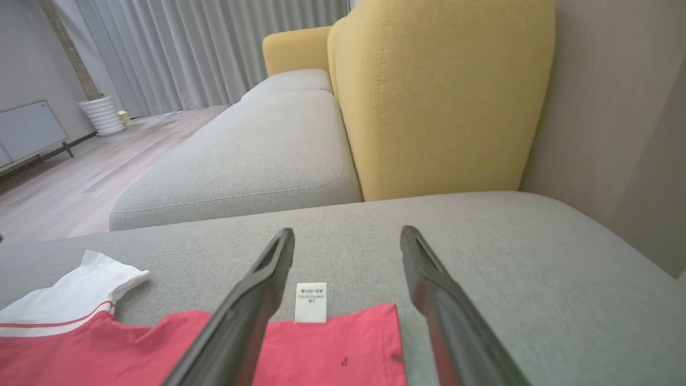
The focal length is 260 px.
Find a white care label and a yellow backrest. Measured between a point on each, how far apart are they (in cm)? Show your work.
White care label: pixel (311, 302), depth ≈ 22.3 cm
Yellow backrest: pixel (440, 96), depth ≈ 40.7 cm
Gap in the image plane ≈ 31.2 cm
Depth gap = 40.7 - 22.3 = 18.4 cm
Distance = √(gap in the image plane² + depth gap²) = √(31.2² + 18.4²) = 36.2 cm
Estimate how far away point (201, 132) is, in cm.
90.4
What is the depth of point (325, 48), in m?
2.38
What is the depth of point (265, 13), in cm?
295.8
